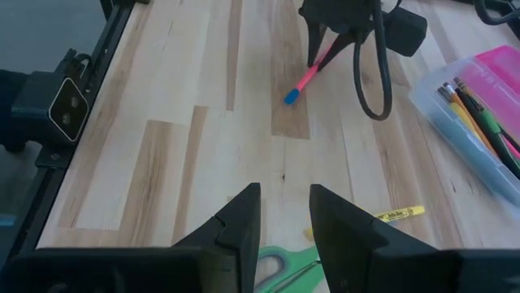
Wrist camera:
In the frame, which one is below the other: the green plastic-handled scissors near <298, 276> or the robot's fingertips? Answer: The green plastic-handled scissors near <298, 276>
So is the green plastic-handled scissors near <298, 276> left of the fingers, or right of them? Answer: Right
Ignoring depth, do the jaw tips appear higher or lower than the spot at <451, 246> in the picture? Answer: Higher
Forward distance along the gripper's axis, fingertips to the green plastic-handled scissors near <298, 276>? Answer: 7.4cm
